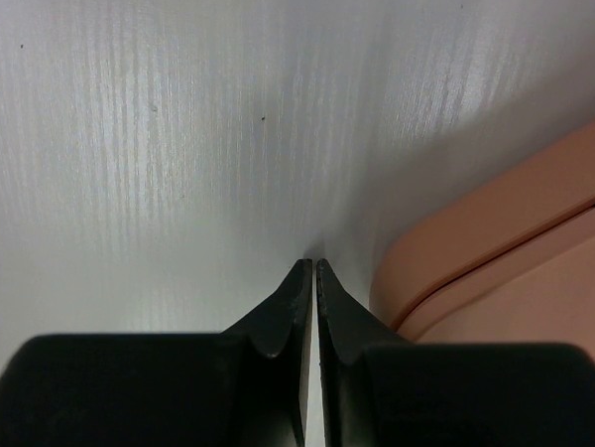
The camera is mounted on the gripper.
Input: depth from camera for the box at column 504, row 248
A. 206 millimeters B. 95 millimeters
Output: B
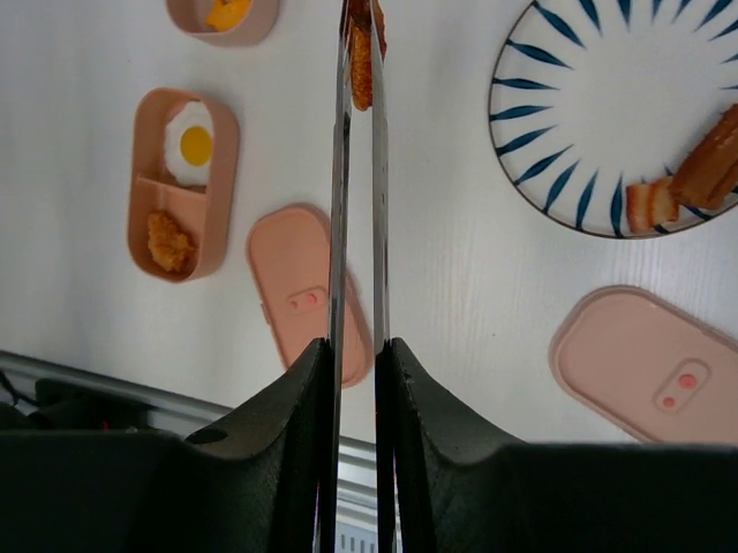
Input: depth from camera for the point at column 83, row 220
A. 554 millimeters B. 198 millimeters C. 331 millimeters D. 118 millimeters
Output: A
